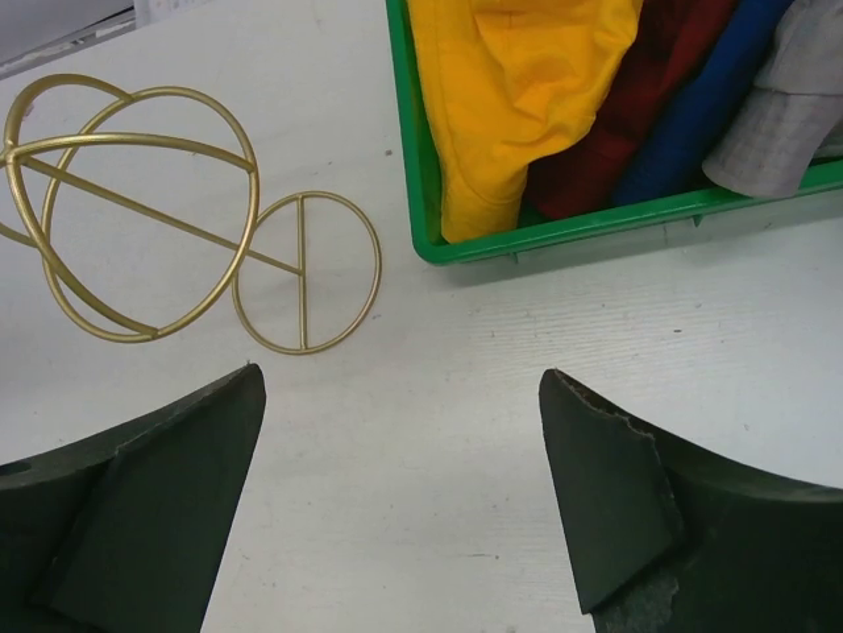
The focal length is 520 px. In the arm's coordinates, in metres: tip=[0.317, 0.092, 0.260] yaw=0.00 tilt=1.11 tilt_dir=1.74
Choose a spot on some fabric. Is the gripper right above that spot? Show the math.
Fabric: pixel (516, 73)
Spot straight below the gripper: (521, 410)
Error right in the image ~ 0.017 m
Error up in the image ~ 0.212 m
Image right, in the arm's axes = (cos(yaw), sin(yaw)) = (cos(0.00), sin(0.00)) = (1.000, 0.000)
Image up, in the arm's axes = (-sin(yaw), cos(yaw)) = (0.000, 1.000)
Move = error right * image right + error up * image up = 0.017 * (1.000, 0.000) + 0.212 * (0.000, 1.000) = (0.017, 0.212) m
Target = tip + move = (0.317, 0.092) + (0.017, 0.212) = (0.334, 0.304) m
Distance to move = sqrt(0.017**2 + 0.212**2) = 0.213 m
Lined up (within 0.02 m)? 0.213 >= 0.02, so no
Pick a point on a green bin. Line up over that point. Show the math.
Green bin: pixel (536, 231)
Spot straight below the gripper: (521, 410)
Error right in the image ~ 0.023 m
Error up in the image ~ 0.110 m
Image right, in the arm's axes = (cos(yaw), sin(yaw)) = (cos(0.00), sin(0.00)) = (1.000, 0.000)
Image up, in the arm's axes = (-sin(yaw), cos(yaw)) = (0.000, 1.000)
Move = error right * image right + error up * image up = 0.023 * (1.000, 0.000) + 0.110 * (0.000, 1.000) = (0.023, 0.110) m
Target = tip + move = (0.317, 0.092) + (0.023, 0.110) = (0.340, 0.202) m
Distance to move = sqrt(0.023**2 + 0.110**2) = 0.112 m
Lined up already (within 0.02 m)? 0.112 >= 0.02, so no
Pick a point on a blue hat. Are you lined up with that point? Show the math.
Blue hat: pixel (694, 119)
Spot straight below the gripper: (521, 410)
Error right in the image ~ 0.115 m
Error up in the image ~ 0.156 m
Image right, in the arm's axes = (cos(yaw), sin(yaw)) = (cos(0.00), sin(0.00)) = (1.000, 0.000)
Image up, in the arm's axes = (-sin(yaw), cos(yaw)) = (0.000, 1.000)
Move = error right * image right + error up * image up = 0.115 * (1.000, 0.000) + 0.156 * (0.000, 1.000) = (0.115, 0.156) m
Target = tip + move = (0.317, 0.092) + (0.115, 0.156) = (0.432, 0.248) m
Distance to move = sqrt(0.115**2 + 0.156**2) = 0.194 m
Lined up (within 0.02 m)? 0.194 >= 0.02, so no
